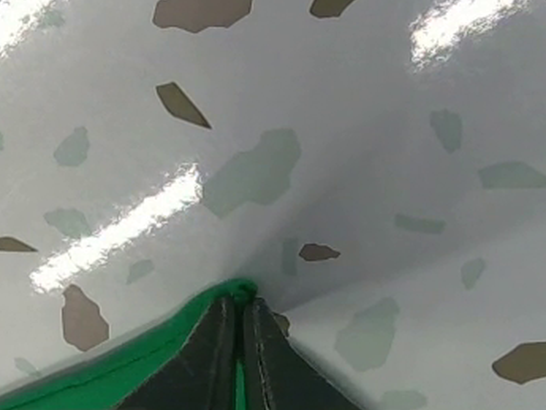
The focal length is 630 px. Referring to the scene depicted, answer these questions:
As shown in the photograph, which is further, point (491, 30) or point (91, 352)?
point (91, 352)

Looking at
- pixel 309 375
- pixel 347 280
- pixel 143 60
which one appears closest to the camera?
pixel 309 375

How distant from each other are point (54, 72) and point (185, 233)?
1.73 inches

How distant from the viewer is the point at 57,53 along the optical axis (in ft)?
0.39

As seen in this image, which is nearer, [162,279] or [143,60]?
[143,60]

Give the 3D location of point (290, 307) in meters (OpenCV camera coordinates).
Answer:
(0.004, 0.025, 0.150)

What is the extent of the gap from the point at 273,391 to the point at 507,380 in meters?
0.09

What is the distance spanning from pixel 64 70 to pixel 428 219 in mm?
80

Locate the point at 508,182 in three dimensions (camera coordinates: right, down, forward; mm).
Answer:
(48, -4, 128)

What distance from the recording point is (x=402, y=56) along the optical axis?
11.6 centimetres

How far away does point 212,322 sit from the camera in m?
0.12

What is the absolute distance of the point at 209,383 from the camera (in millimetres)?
91

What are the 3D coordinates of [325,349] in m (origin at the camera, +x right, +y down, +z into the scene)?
(0.013, 0.036, 0.156)

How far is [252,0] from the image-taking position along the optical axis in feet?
0.37

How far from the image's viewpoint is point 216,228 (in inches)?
5.47

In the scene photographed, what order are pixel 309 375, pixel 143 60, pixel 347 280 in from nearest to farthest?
1. pixel 309 375
2. pixel 143 60
3. pixel 347 280

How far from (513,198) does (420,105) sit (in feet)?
0.10

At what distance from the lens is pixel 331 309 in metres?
0.15

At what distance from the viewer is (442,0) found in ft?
0.36

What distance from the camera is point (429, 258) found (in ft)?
0.46

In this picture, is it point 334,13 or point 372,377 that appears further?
point 372,377

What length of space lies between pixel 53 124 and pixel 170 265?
41mm

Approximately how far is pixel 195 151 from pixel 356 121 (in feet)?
0.11
